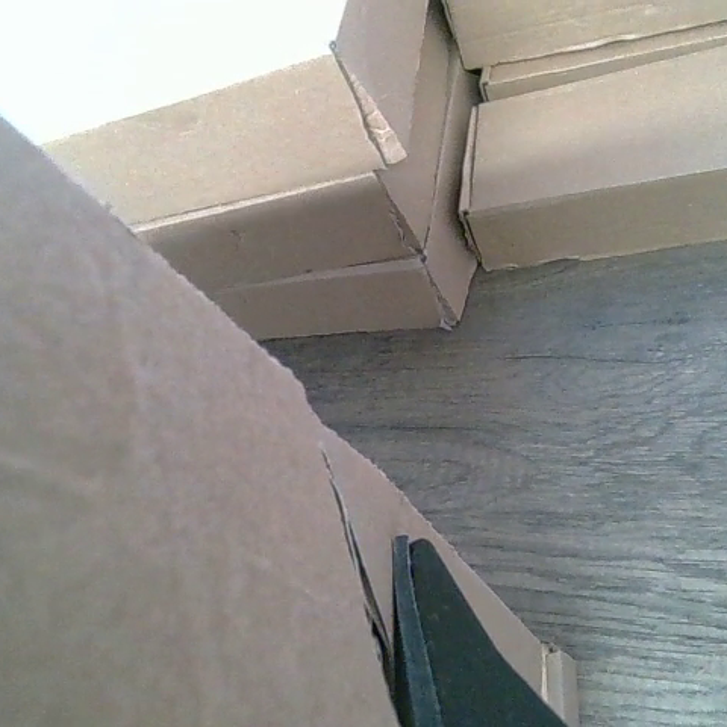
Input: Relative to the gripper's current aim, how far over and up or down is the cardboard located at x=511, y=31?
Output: Move 7.9 cm to the right and 10.5 cm up.
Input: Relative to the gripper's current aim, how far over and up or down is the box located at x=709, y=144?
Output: Move 16.3 cm to the right and 4.7 cm up.
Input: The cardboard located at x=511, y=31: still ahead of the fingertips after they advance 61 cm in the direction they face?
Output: No.
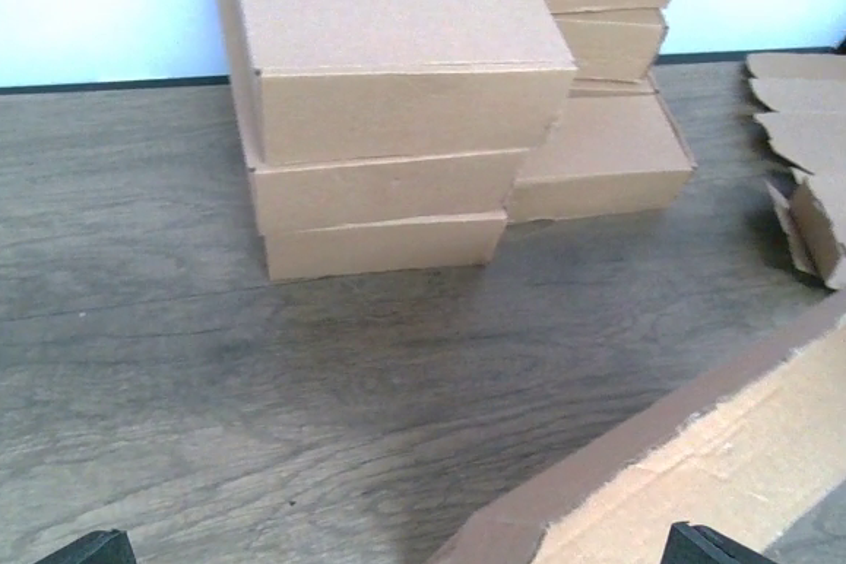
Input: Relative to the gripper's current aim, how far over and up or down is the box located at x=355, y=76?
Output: Move 2.2 cm to the left and 7.7 cm up.
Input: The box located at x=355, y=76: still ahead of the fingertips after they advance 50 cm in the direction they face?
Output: No.
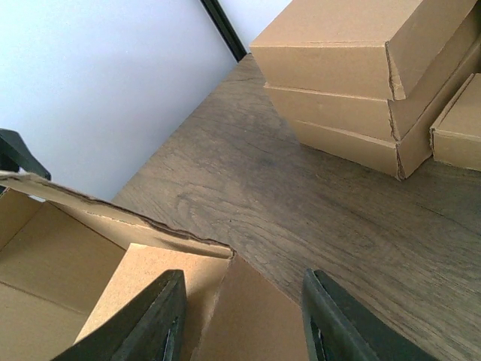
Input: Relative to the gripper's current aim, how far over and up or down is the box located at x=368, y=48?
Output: Move 10.8 cm to the right and 6.8 cm up.
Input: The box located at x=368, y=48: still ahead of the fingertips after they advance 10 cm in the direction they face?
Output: Yes.
